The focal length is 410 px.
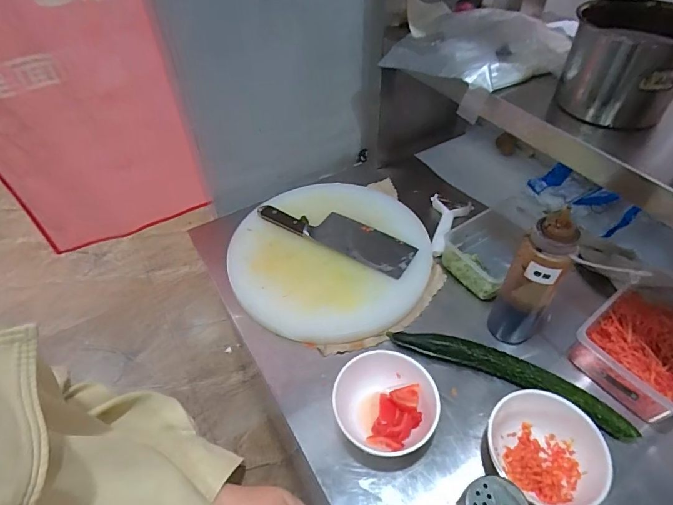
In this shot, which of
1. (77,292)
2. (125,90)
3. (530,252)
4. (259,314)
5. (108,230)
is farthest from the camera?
(77,292)

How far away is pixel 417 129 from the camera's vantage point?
3.250 ft

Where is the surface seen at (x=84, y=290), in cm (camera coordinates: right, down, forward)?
(-116.2, 17.7, 190.3)

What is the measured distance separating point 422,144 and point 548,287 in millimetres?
596

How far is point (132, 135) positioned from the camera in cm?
83.1

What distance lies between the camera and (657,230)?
75.0cm

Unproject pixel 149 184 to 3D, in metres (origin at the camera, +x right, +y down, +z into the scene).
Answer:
(-0.402, -0.146, 0.890)

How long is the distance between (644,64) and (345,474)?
0.625 m

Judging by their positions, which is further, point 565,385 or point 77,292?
point 77,292

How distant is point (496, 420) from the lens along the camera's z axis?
55.9 centimetres

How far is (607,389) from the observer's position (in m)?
0.597

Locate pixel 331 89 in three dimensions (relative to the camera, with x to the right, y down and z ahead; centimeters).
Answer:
(-1.4, -44.7, 113.7)

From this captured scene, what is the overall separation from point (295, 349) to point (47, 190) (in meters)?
0.597

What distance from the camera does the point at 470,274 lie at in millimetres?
727

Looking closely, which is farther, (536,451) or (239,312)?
(239,312)

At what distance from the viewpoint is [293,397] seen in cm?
61.6

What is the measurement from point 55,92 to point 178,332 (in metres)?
1.134

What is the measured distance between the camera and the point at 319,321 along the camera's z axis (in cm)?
67.9

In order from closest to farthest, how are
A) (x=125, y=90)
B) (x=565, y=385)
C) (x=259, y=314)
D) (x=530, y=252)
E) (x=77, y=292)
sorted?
(x=530, y=252) → (x=565, y=385) → (x=259, y=314) → (x=125, y=90) → (x=77, y=292)

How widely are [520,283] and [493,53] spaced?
1.149ft

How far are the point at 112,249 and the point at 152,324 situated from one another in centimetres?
47.4

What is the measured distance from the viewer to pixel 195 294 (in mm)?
1760

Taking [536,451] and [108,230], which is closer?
[536,451]
